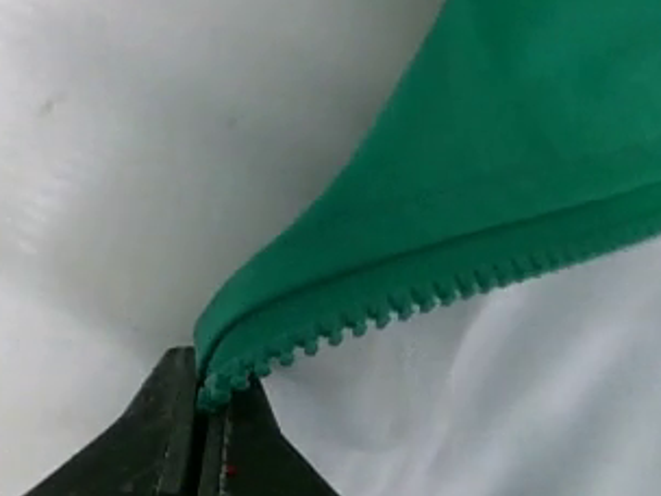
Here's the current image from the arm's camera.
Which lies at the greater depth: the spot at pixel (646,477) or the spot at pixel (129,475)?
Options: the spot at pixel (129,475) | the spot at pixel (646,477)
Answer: the spot at pixel (646,477)
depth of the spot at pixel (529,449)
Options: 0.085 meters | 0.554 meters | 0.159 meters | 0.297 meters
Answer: 0.297 meters
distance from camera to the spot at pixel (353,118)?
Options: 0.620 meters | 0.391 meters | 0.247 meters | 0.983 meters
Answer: 0.247 meters
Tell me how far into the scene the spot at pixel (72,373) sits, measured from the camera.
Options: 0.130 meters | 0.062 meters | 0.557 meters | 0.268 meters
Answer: 0.268 meters
